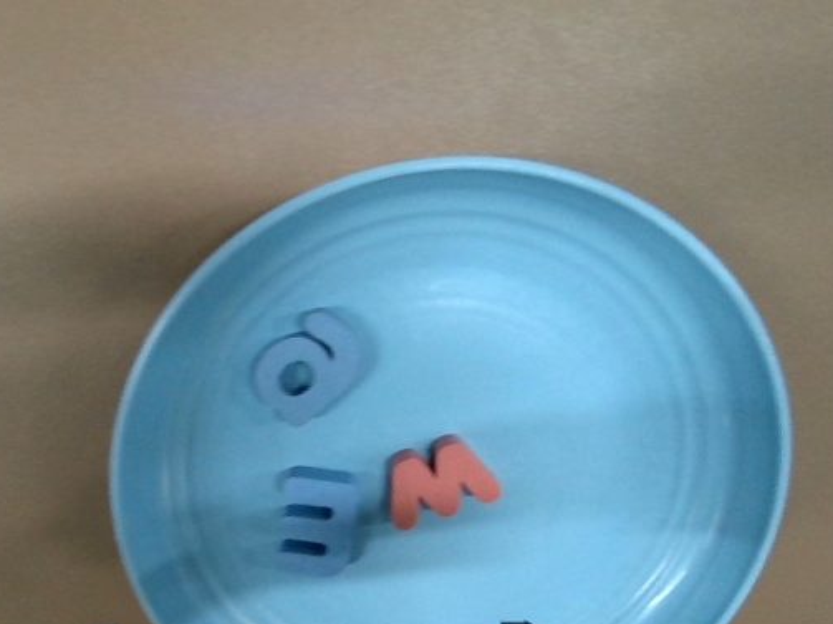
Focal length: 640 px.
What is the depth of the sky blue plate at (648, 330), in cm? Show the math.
Real span ≈ 19.3 cm
Opposite edges: (134, 589), (762, 326)
Span in the image = √((762 - 134)² + (589 - 326)²) = 681 px
Depth = focal length × real span / span in the image = 640 × 19.3 / 681 = 18.1 cm
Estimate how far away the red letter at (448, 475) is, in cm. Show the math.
Real span ≈ 3.1 cm
Opposite edges: (388, 496), (484, 464)
Span in the image = √((484 - 388)² + (496 - 464)²) = 101 px
Depth = focal length × real span / span in the image = 640 × 3.1 / 101 = 19.6 cm
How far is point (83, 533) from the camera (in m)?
0.215
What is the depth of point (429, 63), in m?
0.169
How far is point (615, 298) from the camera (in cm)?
18.3
